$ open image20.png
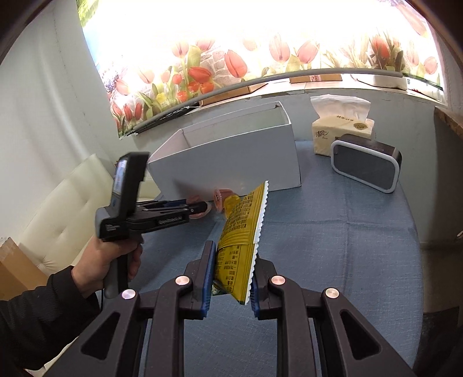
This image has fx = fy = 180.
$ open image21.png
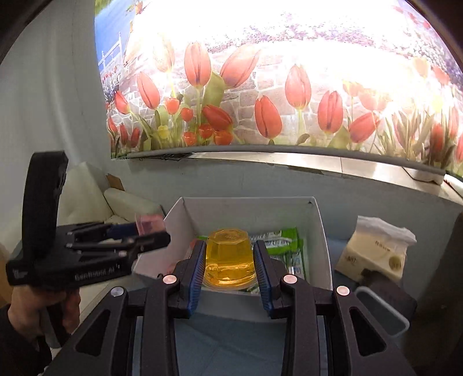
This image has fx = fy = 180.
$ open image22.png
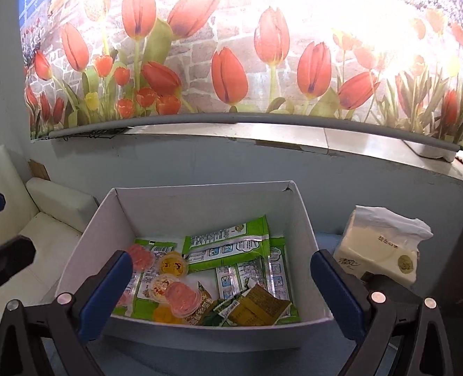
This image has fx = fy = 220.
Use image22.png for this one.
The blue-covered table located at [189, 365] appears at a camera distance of 200 mm.
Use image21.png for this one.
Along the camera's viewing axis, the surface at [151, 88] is 429 mm out.
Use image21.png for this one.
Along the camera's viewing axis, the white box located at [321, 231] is 247 mm out.
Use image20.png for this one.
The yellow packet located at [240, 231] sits 93 mm from the camera.
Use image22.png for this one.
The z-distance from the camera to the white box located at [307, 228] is 236 mm.
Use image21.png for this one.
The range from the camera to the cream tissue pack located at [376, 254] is 216 mm.
